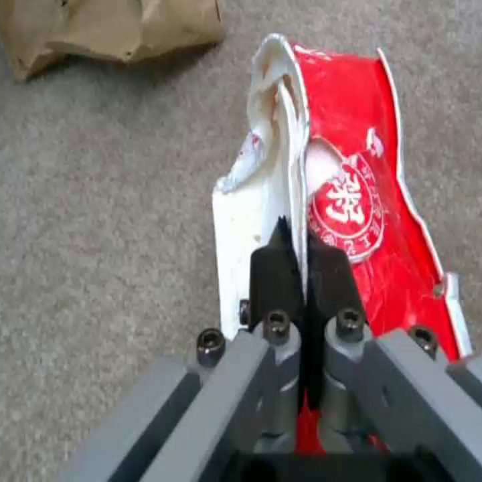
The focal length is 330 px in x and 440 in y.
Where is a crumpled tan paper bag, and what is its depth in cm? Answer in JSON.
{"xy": [101, 27], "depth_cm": 20.4}
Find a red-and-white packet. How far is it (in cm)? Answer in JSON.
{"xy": [349, 195], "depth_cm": 14.6}
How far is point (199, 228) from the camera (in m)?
0.171
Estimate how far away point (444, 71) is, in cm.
21.2
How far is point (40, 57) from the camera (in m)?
0.225
